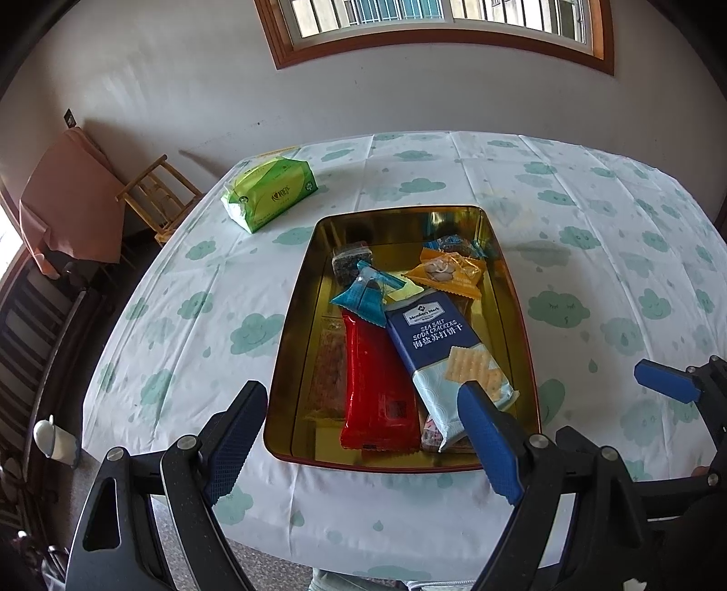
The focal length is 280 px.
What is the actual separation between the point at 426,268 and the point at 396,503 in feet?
0.61

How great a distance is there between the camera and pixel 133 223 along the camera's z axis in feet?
5.60

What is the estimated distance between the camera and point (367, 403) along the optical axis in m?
0.18

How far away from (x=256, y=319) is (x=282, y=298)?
37mm

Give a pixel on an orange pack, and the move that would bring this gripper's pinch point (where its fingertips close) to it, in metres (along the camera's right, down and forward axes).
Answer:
(450, 273), offset (0.074, -0.065, 0.095)

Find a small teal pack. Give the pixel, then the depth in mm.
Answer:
[368,296], 205 mm

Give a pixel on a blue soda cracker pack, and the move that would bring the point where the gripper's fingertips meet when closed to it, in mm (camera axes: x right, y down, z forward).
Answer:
(436, 337), offset (52, -16, 58)

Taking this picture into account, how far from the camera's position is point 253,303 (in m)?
0.30

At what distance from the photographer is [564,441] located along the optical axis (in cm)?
10.4

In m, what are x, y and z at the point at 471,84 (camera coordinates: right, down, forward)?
(0.453, -0.930, 0.813)

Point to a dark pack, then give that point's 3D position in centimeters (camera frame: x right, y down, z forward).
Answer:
(350, 259), at (-1.0, -4.3, 24.0)

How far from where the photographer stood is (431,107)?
94.1 centimetres

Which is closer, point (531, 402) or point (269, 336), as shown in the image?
point (531, 402)

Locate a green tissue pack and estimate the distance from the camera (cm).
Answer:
(268, 191), 36.9 cm

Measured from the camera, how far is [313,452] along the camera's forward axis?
19.2cm

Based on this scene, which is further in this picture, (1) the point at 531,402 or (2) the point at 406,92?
(2) the point at 406,92

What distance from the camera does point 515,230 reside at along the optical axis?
0.29 meters

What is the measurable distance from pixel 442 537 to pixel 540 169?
52.6 cm

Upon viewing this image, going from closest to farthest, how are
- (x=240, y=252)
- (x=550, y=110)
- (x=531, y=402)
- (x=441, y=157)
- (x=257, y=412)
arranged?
(x=257, y=412), (x=531, y=402), (x=240, y=252), (x=441, y=157), (x=550, y=110)

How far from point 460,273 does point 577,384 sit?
5.64 inches

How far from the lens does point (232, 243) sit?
38.2cm

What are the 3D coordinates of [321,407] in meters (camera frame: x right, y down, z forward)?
(-0.030, 0.073, 0.197)

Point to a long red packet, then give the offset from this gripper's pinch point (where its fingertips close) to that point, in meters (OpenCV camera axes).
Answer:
(373, 378), offset (0.008, 0.012, 0.058)
